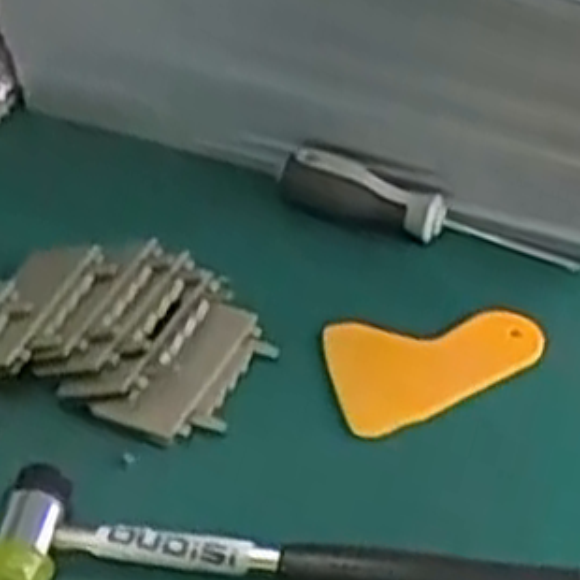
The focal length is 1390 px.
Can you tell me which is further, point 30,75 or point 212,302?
point 30,75

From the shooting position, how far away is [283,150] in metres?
0.74

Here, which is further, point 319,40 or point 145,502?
point 319,40

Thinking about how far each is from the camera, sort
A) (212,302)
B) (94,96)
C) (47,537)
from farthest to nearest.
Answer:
(94,96)
(212,302)
(47,537)

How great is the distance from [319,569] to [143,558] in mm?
68

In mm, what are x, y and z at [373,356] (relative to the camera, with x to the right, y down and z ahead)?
(37, 30, 624)

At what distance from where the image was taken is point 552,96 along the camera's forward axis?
24.93 inches

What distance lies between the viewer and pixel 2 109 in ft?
2.51

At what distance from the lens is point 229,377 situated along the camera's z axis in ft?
2.03

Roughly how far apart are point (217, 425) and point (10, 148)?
241mm

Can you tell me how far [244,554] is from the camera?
53.1 centimetres

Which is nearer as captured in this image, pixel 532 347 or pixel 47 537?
pixel 47 537

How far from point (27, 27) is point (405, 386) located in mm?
290

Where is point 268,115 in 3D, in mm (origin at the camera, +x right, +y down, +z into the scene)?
(-10, -88, 722)

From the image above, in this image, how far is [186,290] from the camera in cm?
63.3

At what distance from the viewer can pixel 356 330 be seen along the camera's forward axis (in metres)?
0.64

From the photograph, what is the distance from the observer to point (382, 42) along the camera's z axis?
0.65 m

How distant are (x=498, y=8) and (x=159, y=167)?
22.4cm

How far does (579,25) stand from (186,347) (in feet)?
0.70

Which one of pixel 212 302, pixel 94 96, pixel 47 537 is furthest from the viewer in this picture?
pixel 94 96

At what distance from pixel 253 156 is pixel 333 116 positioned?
6.5cm

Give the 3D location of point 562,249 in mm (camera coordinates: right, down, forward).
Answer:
(134, -20, 682)

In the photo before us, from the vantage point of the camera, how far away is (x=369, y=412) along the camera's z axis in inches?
23.80
